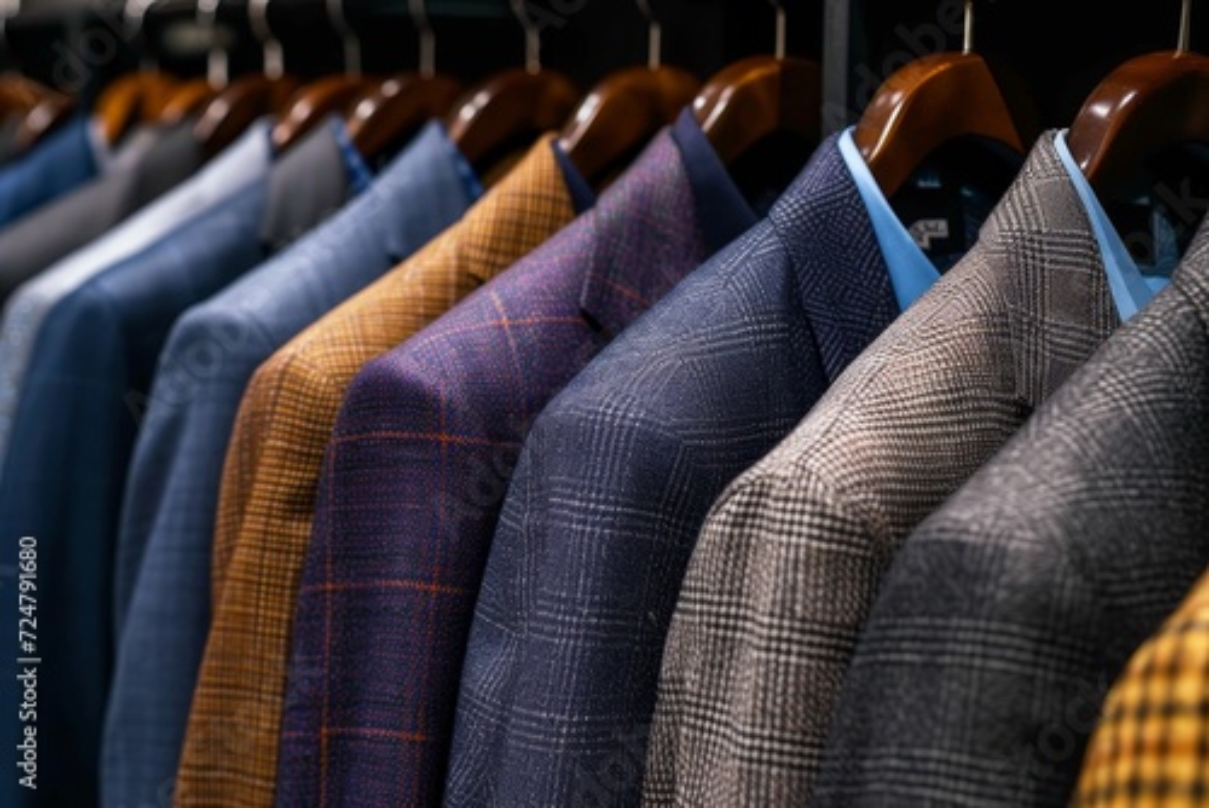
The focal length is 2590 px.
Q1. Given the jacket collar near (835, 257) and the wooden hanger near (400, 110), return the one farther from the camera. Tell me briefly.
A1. Looks like the wooden hanger.

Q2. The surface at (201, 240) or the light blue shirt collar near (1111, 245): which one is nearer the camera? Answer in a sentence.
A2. It's the light blue shirt collar near (1111, 245).

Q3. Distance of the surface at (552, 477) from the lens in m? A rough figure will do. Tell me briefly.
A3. 1.3 m.

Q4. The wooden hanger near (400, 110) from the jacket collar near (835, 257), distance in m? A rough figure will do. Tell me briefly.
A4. About 0.6 m, straight-line.

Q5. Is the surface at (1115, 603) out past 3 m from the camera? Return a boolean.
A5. False

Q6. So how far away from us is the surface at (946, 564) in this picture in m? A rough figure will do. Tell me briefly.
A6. 1.1 m from the camera.

